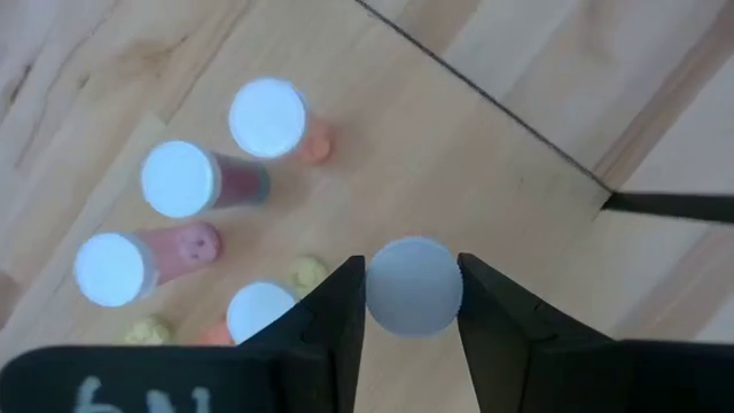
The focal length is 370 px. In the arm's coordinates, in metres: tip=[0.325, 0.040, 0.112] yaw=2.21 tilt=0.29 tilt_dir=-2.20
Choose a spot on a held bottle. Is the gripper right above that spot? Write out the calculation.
Held bottle: pixel (414, 286)
Spot straight below the gripper: (405, 271)
Offset right in the image ~ 0.003 m
Offset up in the image ~ 0.000 m
Image right, in the arm's axes = (cos(yaw), sin(yaw)) = (cos(2.21), sin(2.21)) = (-0.597, 0.803)
Image up, in the arm's axes = (-sin(yaw), cos(yaw)) = (-0.803, -0.597)
Move = offset right * image right + offset up * image up = 0.003 * (-0.597, 0.803) + 0.000 * (-0.803, -0.597) = (-0.002, 0.002) m
Goal = tip + move = (0.325, 0.040) + (-0.002, 0.002) = (0.323, 0.042) m
Length of the move = sqrt((-0.002)**2 + 0.002**2) = 0.003 m
Lined up (within 0.02 m)? 0.003 < 0.02, so yes
